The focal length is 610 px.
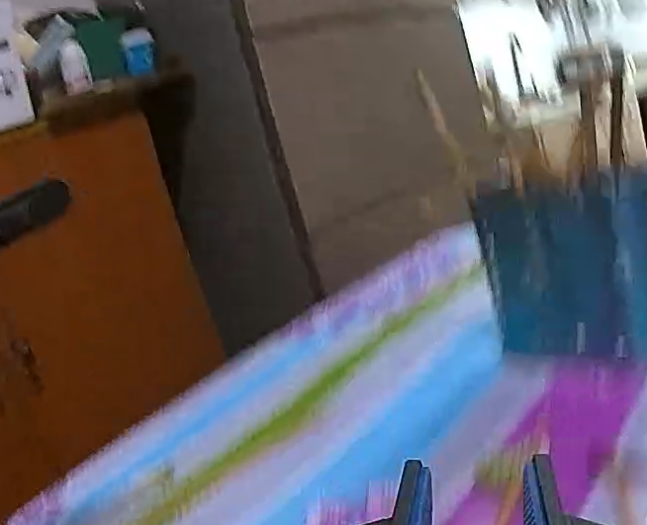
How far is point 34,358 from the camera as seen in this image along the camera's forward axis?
91.4 centimetres

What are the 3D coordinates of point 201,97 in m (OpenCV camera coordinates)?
(-0.236, -0.303, 1.093)

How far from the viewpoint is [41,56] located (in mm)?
952

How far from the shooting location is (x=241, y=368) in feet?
2.104

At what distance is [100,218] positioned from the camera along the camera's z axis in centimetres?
101.2

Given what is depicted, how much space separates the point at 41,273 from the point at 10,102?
0.296 metres

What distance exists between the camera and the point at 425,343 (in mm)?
542

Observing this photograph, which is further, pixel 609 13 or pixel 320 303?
pixel 609 13

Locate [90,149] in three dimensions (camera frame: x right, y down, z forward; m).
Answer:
(-0.413, -0.197, 0.999)

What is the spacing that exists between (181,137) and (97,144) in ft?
0.720

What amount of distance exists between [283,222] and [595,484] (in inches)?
31.63

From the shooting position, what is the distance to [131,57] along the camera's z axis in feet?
3.346

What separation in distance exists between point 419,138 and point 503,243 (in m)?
0.771

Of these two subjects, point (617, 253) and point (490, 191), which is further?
point (490, 191)

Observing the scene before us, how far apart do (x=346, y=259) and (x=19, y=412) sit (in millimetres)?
613

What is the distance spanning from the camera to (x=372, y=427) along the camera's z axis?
1.412 ft

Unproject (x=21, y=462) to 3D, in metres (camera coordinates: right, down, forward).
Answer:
(-0.513, 0.302, 0.875)

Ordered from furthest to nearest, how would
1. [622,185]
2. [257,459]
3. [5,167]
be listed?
[5,167], [257,459], [622,185]

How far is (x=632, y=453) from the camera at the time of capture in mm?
291

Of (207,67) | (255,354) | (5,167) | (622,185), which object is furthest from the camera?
(207,67)

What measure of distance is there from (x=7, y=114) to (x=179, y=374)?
0.564 m

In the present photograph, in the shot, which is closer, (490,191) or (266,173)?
(490,191)

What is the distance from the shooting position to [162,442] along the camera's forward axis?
526mm
